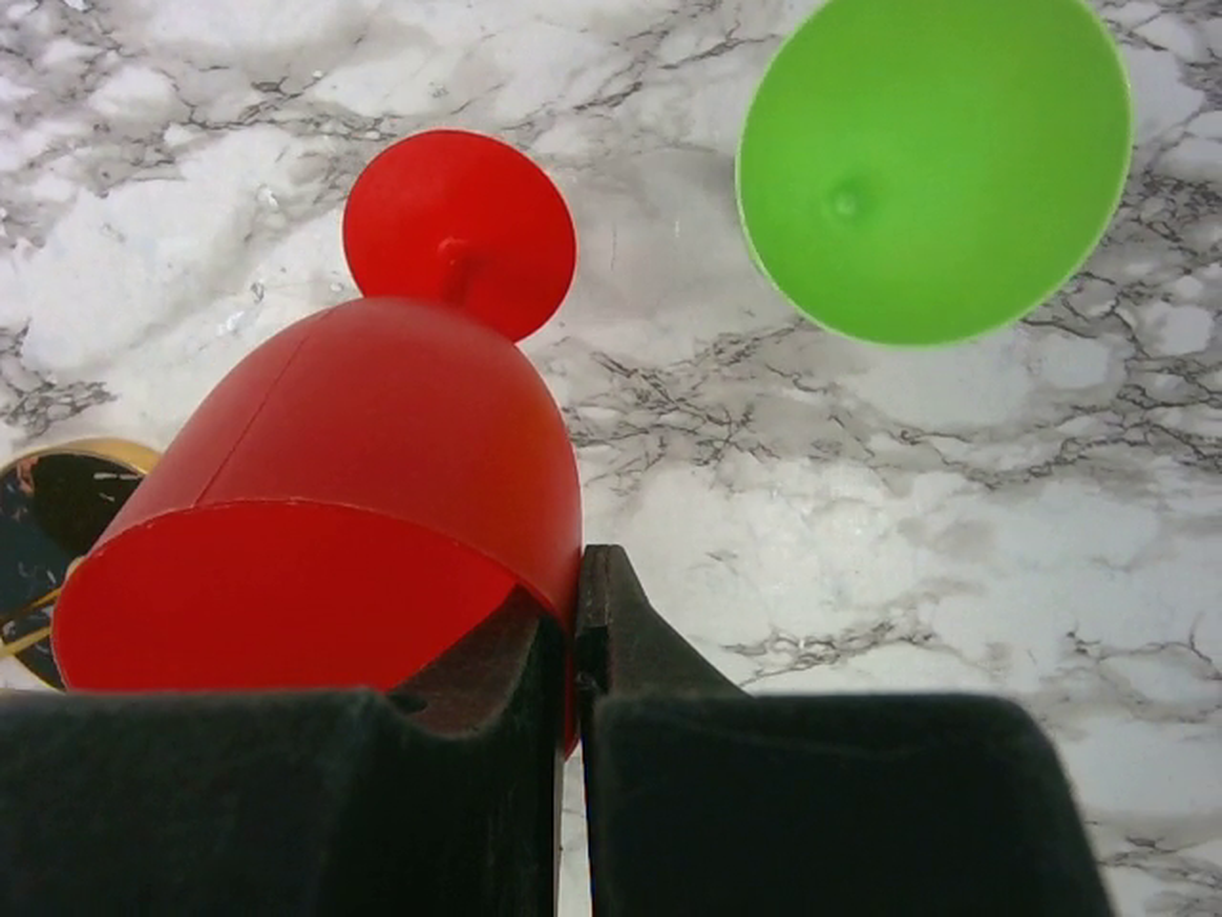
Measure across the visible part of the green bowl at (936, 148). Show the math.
Real size: about 8.2 cm
Edge pixels: (737, 172), (1125, 172)
Size in the image = 1125 - 737 = 388 px
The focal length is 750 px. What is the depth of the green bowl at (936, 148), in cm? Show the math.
Depth = focal length * real size / size in the image = 750 * 8.2 / 388 = 15.9 cm
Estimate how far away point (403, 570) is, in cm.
15.5
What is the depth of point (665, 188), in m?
0.33
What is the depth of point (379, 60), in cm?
33.1
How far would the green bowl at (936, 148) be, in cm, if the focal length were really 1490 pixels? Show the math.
Depth = focal length * real size / size in the image = 1490 * 8.2 / 388 = 31.5 cm
